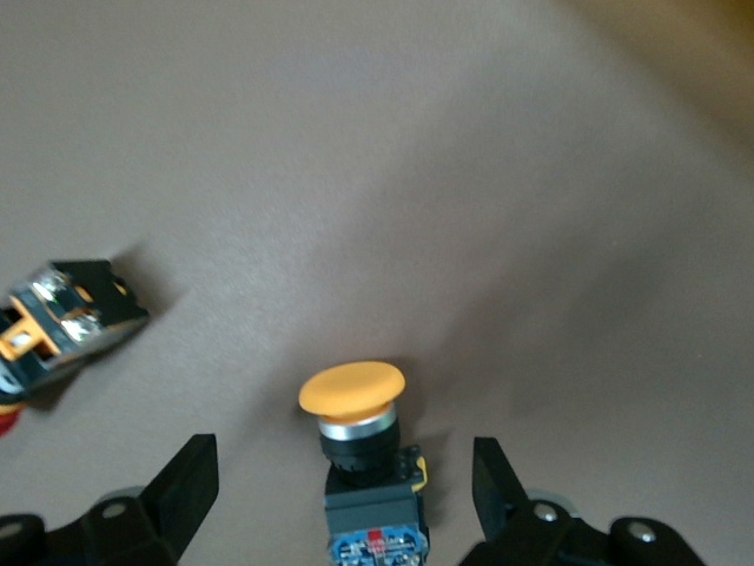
Image vertical correction to aim the fingers at the yellow-orange cap at (357, 389) ... up
depth at the yellow-orange cap at (357, 389) (m) ... 0.152
hand lateral shift for the yellow-orange cap at (357, 389) (m; count right as positive) ... 0.003
